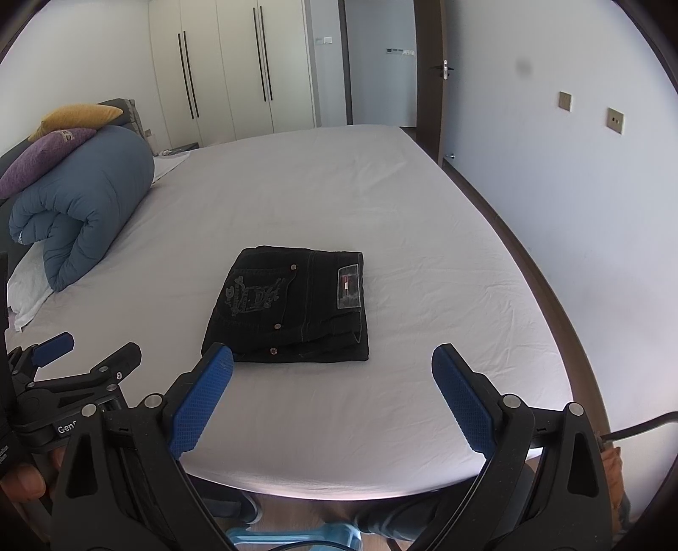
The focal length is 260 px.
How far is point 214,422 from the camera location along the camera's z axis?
27.2 cm

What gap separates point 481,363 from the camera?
295mm

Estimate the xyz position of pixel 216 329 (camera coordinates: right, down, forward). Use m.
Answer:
(-0.177, 0.081, 0.369)

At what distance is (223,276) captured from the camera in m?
0.474

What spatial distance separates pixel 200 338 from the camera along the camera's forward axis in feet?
1.227

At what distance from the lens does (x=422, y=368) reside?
1.021 feet

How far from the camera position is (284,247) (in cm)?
51.6

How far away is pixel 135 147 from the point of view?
72.6cm

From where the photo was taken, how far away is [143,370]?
0.330m

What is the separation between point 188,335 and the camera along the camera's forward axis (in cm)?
37.9

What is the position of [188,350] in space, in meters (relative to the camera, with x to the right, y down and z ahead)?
(-0.227, 0.117, 0.359)

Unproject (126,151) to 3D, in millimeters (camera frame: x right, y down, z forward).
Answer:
(-775, -471, 670)
